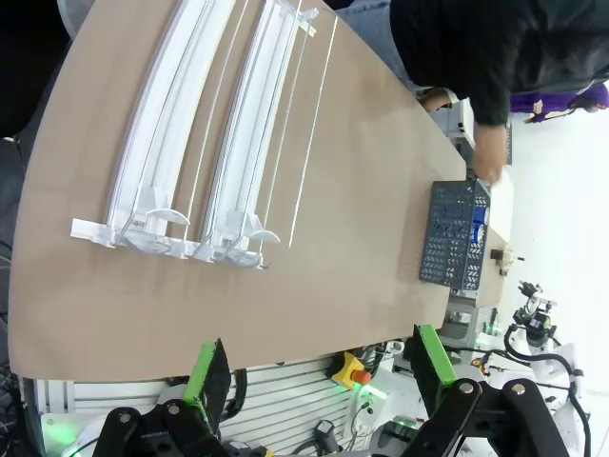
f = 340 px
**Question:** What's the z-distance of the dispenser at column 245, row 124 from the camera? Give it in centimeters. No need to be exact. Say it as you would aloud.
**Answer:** forty-one centimetres

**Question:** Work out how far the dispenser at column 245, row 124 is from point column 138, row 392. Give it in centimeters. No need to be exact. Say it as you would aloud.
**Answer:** forty-four centimetres

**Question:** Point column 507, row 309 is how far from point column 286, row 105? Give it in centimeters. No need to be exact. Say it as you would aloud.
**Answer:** three hundred eighty-five centimetres

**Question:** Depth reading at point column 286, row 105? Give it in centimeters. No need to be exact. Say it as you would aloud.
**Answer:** forty-six centimetres

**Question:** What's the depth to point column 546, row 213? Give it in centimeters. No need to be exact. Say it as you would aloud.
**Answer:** three hundred twenty-four centimetres

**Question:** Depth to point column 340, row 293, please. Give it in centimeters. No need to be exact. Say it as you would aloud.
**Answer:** sixty-two centimetres

